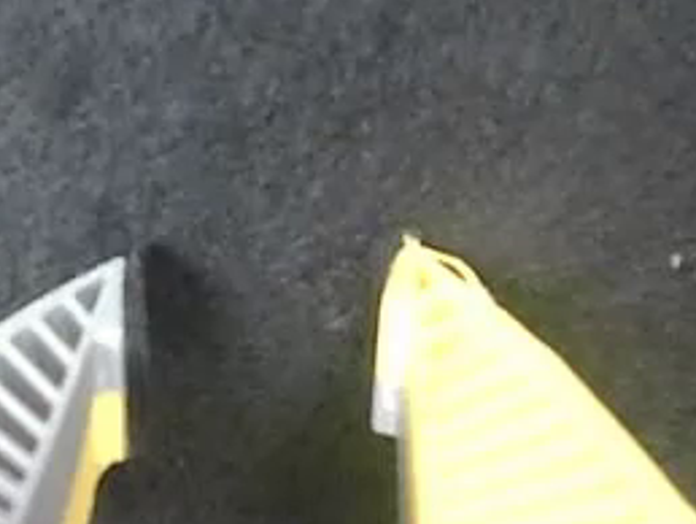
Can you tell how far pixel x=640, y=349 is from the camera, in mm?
165 millimetres
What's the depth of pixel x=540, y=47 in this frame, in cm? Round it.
15 centimetres
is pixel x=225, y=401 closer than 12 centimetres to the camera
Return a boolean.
False
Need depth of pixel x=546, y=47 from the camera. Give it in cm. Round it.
15 centimetres
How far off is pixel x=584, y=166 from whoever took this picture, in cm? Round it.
16 centimetres
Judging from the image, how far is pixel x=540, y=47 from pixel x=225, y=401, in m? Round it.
0.06 metres
